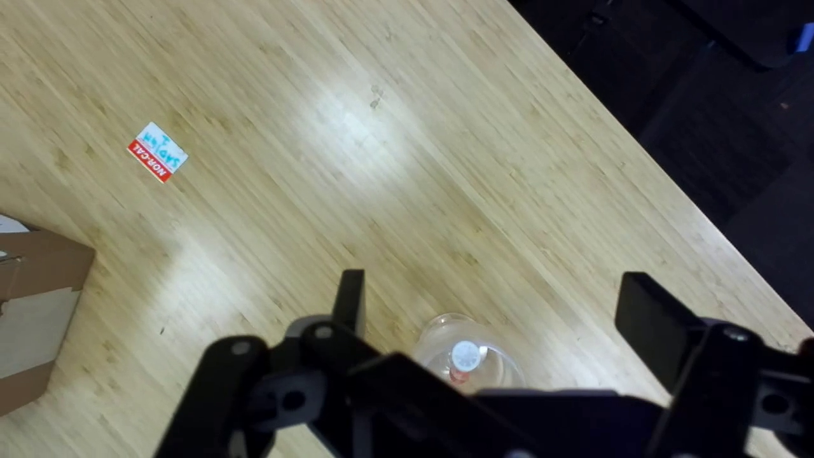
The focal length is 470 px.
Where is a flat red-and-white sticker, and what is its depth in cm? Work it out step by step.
Pixel: (158, 152)
Opposite edges: (138, 133), (176, 171)
Size in the image = sqrt((176 - 138)^2 + (171 - 133)^2) = 54 px
Actual size: about 5.2 cm
Depth = focal length * actual size / size in the image = 470 * 5.2 / 54 = 45.3 cm
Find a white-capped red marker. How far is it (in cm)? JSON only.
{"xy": [466, 356], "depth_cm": 29.5}
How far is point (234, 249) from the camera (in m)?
0.46
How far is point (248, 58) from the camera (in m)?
0.45
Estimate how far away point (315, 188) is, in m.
0.45
